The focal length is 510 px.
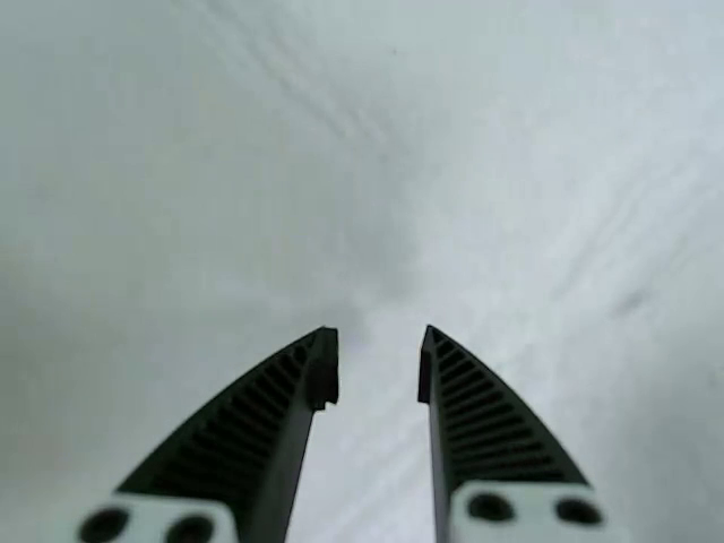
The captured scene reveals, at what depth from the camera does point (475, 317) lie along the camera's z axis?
5.80 inches

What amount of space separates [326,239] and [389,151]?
0.03m

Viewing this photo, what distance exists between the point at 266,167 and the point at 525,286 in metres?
0.08

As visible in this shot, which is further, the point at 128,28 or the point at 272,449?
the point at 128,28

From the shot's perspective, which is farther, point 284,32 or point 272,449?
point 284,32

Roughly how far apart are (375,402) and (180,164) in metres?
0.09

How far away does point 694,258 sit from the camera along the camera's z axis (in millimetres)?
151

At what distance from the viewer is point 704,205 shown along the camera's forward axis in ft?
0.49

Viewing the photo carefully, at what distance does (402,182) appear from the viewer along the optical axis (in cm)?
14.4

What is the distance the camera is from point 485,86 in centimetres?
14.5

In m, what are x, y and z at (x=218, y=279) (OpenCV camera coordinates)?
(-0.040, 0.003, 0.142)

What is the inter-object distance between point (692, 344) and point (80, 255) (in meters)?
0.18

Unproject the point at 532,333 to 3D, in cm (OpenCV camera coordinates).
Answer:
(4.9, 1.8, 14.9)

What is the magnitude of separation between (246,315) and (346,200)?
4.3 centimetres

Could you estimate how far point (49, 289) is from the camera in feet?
0.46

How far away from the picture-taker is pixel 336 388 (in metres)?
0.13

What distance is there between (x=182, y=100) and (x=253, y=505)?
107mm

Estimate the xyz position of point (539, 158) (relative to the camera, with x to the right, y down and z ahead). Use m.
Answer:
(0.051, -0.032, 0.147)

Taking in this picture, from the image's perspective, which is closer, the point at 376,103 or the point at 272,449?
the point at 272,449

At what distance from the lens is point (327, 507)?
0.15 metres

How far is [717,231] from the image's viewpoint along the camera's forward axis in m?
0.15
